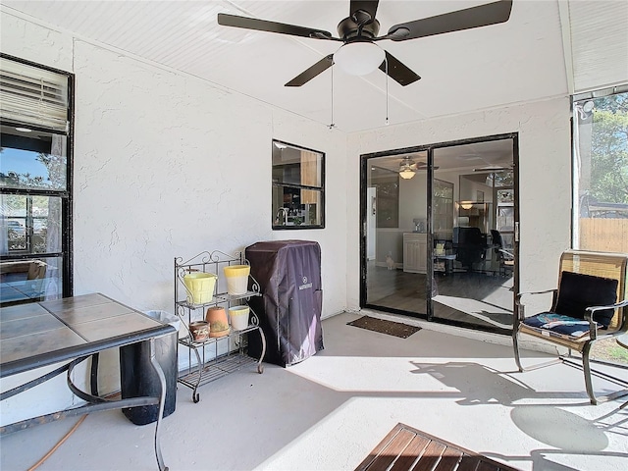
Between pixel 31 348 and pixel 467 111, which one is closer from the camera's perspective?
pixel 31 348

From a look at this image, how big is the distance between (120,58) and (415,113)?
3.10 meters

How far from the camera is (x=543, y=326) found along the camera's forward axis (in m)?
2.80

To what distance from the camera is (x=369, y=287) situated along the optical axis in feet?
16.3

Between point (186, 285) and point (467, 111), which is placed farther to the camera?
point (467, 111)

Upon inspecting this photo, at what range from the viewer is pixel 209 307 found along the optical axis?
3.21 m

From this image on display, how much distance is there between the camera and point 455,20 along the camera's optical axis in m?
1.68

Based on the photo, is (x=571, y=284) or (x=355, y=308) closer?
(x=571, y=284)

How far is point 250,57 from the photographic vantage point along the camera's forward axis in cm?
267

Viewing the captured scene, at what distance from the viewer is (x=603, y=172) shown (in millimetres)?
3328

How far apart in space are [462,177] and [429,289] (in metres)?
1.52

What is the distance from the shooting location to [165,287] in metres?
2.88

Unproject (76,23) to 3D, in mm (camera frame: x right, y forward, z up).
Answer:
(-1600, 2232, 1428)

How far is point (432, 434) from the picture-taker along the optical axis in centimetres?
213

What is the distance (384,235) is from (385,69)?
2.74 metres

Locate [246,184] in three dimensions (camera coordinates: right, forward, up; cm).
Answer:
(-72, 357, 54)

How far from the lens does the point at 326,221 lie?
4680 mm

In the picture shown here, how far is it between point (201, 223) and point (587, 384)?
3394mm

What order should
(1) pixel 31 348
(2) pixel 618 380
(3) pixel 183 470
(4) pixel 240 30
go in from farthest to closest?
(2) pixel 618 380 > (4) pixel 240 30 > (3) pixel 183 470 > (1) pixel 31 348

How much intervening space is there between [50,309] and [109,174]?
1.10 meters

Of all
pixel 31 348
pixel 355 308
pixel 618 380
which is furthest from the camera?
pixel 355 308

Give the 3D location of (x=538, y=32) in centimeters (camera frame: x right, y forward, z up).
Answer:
(152, 225, 137)

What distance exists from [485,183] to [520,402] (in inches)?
97.1
